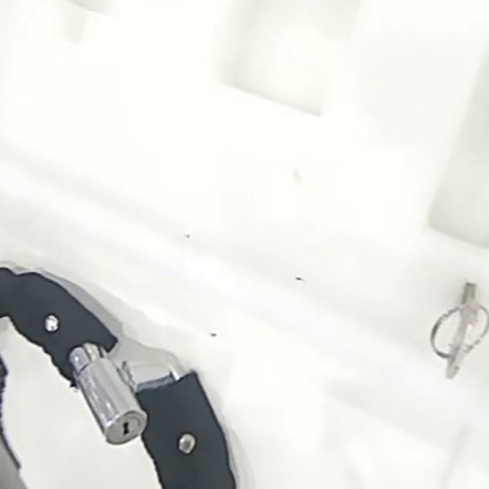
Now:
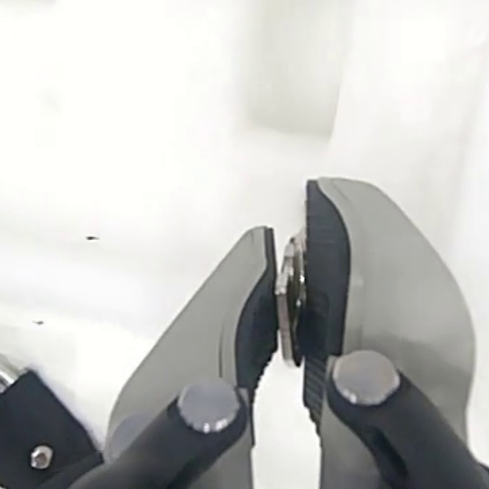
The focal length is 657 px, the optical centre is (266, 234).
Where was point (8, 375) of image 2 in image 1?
[177, 371]
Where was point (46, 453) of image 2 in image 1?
[190, 441]
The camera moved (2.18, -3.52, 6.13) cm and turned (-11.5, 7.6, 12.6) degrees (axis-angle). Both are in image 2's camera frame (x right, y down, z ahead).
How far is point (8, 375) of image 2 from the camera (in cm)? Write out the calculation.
In image 1: (177, 371)
Lens distortion: too large to triangulate
Depth ≈ 22.8 cm
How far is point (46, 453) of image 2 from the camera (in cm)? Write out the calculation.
In image 1: (190, 441)
Lens distortion: too large to triangulate
Depth ≈ 22.5 cm
